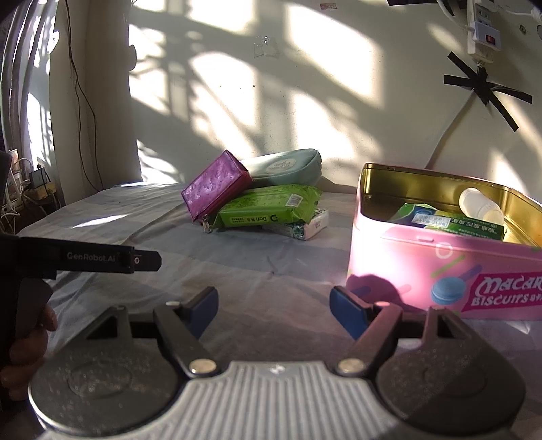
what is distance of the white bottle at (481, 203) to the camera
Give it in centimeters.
Around 28.9 centimeters.
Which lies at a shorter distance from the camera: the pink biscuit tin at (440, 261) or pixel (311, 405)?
pixel (311, 405)
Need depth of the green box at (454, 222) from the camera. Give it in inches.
Around 8.1 inches.
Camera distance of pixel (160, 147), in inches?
Its depth is about 22.8 inches.
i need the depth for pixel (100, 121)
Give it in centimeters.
I'd estimate 59.0 centimeters.
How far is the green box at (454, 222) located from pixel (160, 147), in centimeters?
~64.4 centimeters
